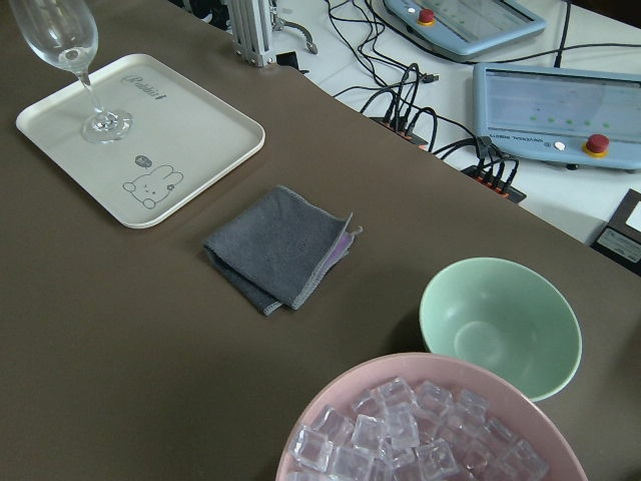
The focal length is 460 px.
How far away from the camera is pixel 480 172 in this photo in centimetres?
65.8

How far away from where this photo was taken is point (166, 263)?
19.88 inches

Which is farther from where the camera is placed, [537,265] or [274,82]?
[274,82]

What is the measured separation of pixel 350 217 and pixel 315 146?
0.140 m

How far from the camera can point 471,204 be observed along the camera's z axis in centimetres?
54.4

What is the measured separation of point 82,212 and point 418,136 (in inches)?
19.85

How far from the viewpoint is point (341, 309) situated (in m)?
0.467

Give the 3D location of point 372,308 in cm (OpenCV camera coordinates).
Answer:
(5.1, 7.0, 46.7)

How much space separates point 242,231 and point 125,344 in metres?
0.163

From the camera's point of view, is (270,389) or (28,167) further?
(28,167)

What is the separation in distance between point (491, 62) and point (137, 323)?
747 mm

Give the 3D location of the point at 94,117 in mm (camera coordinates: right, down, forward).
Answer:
(-317, -170, 647)

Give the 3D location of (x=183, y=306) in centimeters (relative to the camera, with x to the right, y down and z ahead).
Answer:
(-14.1, 6.8, 47.2)

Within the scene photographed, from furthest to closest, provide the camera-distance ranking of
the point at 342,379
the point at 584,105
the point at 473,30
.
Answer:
the point at 473,30, the point at 584,105, the point at 342,379

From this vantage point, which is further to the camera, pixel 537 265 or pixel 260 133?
pixel 260 133

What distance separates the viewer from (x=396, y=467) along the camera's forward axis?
0.331 m

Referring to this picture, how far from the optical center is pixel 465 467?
34.0 cm

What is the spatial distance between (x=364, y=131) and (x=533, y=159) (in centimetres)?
28.0

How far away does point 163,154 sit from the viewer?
60.6 centimetres

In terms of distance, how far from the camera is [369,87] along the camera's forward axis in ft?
2.782

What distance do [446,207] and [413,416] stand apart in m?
0.273

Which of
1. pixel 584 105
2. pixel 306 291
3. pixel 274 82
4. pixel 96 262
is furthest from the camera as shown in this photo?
pixel 584 105

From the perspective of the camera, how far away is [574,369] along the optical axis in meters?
0.370
